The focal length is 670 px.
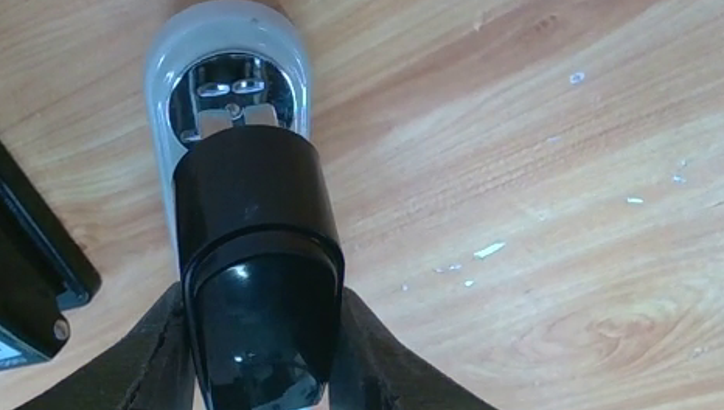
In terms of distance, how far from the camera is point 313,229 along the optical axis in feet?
0.389

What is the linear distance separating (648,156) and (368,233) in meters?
0.072

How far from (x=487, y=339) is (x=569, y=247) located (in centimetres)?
4.2

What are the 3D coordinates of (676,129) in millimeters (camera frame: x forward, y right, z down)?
(168, 73, -18)

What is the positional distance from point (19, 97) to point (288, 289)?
3.84 inches

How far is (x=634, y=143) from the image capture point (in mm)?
171

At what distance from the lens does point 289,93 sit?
14.5 centimetres

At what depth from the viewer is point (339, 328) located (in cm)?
13.2

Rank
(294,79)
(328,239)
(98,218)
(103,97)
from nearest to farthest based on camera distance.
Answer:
(328,239)
(294,79)
(103,97)
(98,218)

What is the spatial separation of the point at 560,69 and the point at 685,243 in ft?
0.214

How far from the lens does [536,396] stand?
0.231 metres

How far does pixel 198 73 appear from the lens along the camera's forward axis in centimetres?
13.8

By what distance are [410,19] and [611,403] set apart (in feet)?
0.495

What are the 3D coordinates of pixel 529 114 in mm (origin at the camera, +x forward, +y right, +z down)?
(166, 39, -21)

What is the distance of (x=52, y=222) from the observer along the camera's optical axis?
0.611 ft

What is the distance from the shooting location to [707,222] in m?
0.185

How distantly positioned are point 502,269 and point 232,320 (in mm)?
98

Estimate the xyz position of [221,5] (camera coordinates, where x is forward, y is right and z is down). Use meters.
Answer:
(0.137, -0.029, -0.041)

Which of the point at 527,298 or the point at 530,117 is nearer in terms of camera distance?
the point at 530,117

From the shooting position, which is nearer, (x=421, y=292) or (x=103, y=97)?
(x=103, y=97)

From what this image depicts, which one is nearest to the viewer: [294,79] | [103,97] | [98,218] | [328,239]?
[328,239]

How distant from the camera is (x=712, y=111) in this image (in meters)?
0.165

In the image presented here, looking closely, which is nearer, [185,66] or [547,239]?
[185,66]
